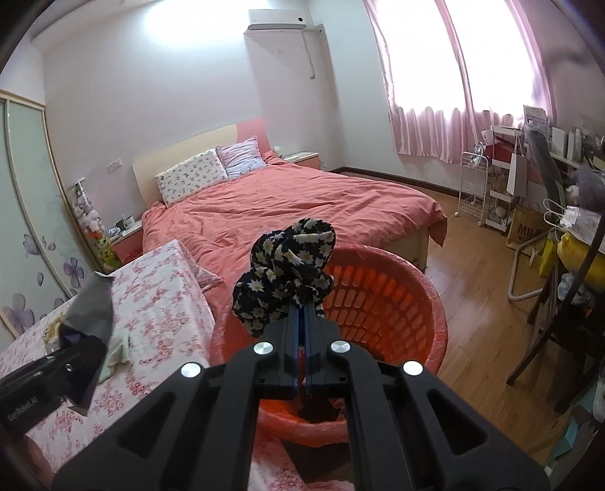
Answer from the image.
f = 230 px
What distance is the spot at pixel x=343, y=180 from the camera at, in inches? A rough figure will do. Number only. 55
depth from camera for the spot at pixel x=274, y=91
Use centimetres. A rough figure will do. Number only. 231
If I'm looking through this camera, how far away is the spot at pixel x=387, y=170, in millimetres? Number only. 2586
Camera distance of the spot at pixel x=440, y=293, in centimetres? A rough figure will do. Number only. 107
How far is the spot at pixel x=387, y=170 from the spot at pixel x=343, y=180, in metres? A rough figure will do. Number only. 1.50
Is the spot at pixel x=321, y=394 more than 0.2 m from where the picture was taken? no
